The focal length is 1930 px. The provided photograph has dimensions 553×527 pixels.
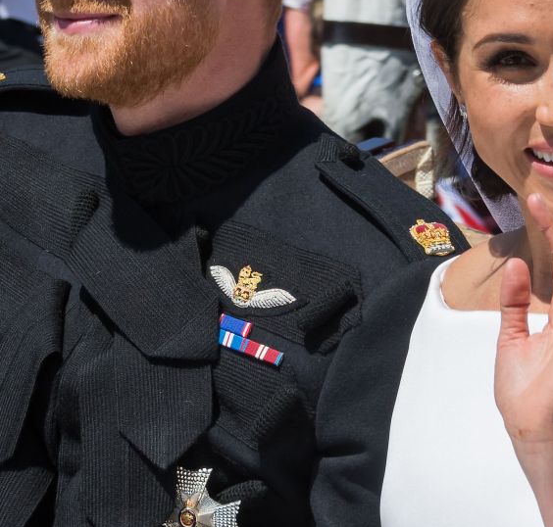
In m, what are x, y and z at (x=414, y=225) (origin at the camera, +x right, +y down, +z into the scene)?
(0.19, -0.05, 2.60)

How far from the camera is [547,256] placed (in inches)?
88.2

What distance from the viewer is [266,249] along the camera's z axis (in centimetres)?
257

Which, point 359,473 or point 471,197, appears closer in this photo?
point 359,473

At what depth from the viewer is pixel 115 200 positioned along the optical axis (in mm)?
2639

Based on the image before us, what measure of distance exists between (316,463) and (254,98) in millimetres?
523

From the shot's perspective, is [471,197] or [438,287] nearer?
[438,287]

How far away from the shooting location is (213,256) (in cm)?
260

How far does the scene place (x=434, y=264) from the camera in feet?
8.19

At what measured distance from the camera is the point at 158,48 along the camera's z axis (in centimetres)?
253

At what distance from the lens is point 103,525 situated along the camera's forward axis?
2413 mm

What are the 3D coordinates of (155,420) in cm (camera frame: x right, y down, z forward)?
(-15, 20, 244)

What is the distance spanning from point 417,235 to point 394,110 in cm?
310

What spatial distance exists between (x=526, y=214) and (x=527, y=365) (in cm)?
41

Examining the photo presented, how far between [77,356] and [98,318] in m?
0.06

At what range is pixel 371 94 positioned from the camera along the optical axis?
5642mm

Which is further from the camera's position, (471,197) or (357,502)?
(471,197)

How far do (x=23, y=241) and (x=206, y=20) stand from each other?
1.29 feet

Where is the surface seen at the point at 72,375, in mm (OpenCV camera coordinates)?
(-262, 144, 2484)

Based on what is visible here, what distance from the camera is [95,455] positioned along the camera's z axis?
2440mm

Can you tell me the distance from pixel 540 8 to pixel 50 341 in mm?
804
